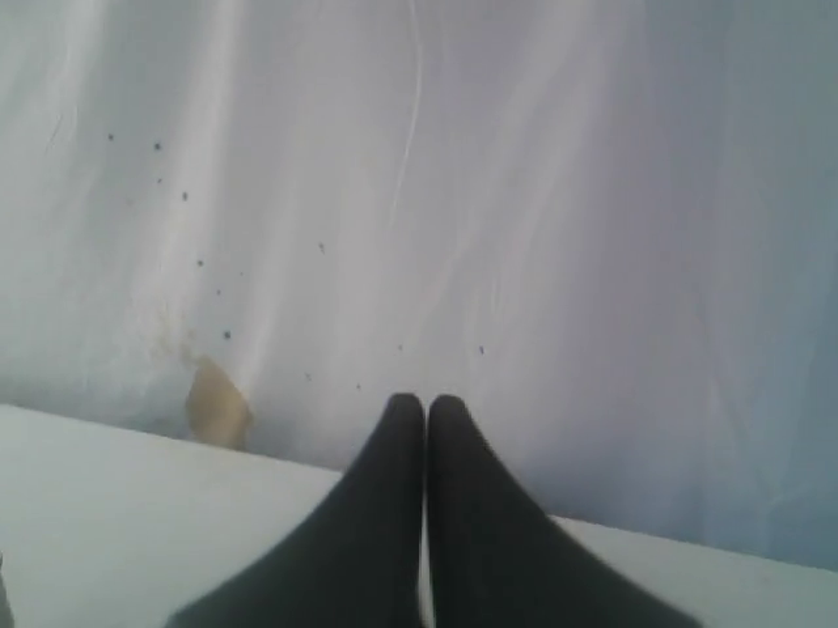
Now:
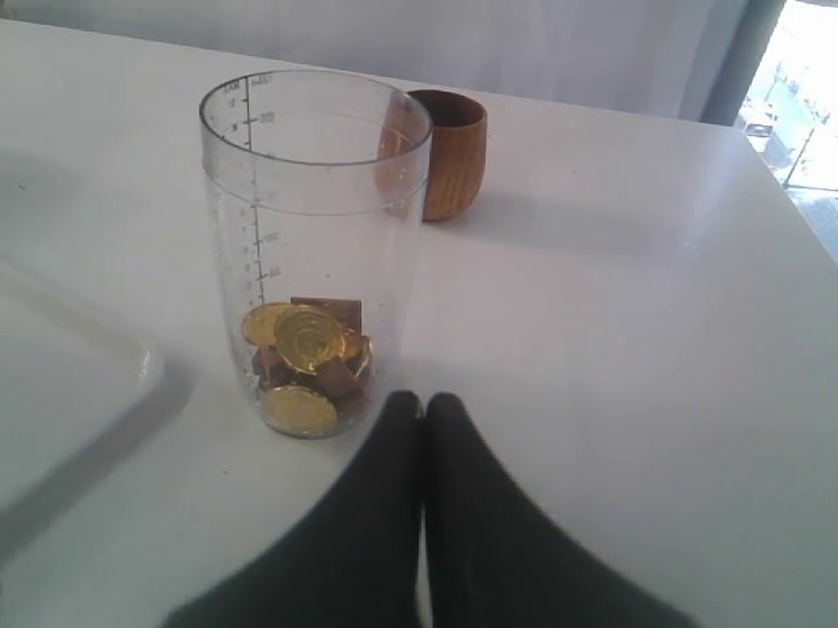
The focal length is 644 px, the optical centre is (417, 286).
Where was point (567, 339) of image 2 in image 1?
out of view
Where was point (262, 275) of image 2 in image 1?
out of view
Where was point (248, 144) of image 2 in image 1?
out of view
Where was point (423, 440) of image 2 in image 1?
on the gripper
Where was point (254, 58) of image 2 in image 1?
hidden
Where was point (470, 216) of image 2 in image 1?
out of view
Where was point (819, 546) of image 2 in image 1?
out of view
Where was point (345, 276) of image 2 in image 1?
out of view
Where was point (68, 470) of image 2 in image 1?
out of view
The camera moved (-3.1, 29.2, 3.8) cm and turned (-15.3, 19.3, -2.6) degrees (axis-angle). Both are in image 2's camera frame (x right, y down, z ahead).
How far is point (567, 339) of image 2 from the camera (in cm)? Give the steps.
In image 1: out of view, so can't triangulate
Depth by eye ≈ 39.6 cm
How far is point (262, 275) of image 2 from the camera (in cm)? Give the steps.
In image 1: out of view, so can't triangulate
Depth by eye ≈ 24.4 cm
